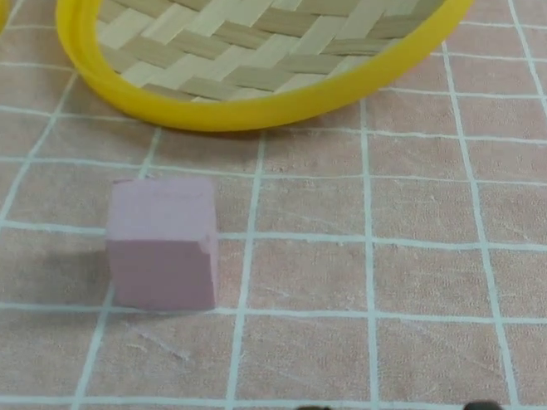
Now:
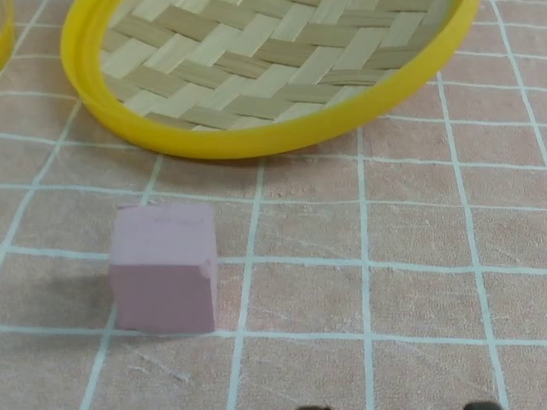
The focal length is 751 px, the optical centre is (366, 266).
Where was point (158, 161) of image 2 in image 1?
[156, 134]
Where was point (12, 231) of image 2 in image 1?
[7, 206]
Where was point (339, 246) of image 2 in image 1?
[342, 222]
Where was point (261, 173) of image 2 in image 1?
[262, 146]
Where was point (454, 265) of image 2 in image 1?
[460, 241]
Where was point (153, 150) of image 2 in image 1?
[152, 122]
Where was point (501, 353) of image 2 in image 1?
[508, 332]
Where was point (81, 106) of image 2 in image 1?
[77, 77]
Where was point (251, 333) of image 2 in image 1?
[252, 310]
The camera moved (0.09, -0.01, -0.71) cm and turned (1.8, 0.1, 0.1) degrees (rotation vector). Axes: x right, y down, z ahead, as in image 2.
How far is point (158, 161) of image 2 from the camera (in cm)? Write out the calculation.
Same point in image 1: (156, 134)
Lens distortion: small
Without the rotation = (156, 134) rotated by (-1.8, -0.1, -0.1) degrees = (155, 159)
Shift in x = 155 - 158 = -3 px, too small to triangulate
Estimated depth ≈ 35.3 cm
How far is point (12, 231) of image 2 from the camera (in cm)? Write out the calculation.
Same point in image 1: (7, 206)
Lens distortion: small
Without the rotation = (7, 206) rotated by (-1.8, -0.1, -0.1) degrees = (6, 230)
Shift in x = 6 - 12 = -6 px, too small to triangulate
Estimated depth ≈ 31.2 cm
